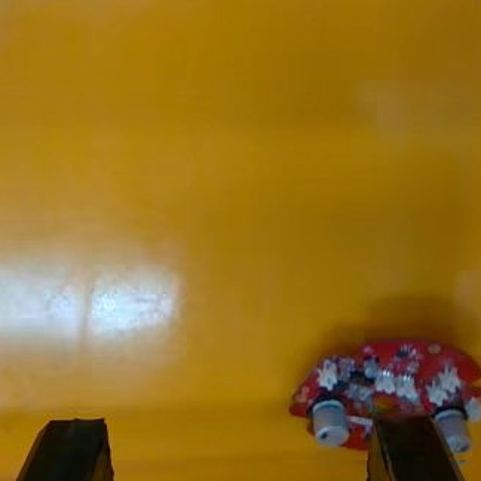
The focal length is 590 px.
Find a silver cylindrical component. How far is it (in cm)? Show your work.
Position in the image: (328, 420)
Edge pixels: (330, 400), (330, 446)
Span in pixels = 446 - 400 = 46 px
True span ≈ 2.1 cm
Depth = focal length * true span / span in pixels = 590 * 2.1 / 46 = 26.9 cm
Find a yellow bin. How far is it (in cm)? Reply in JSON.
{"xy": [175, 67], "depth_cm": 22.0}
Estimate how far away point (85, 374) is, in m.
0.28
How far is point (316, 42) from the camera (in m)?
0.22
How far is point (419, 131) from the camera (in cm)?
23.8
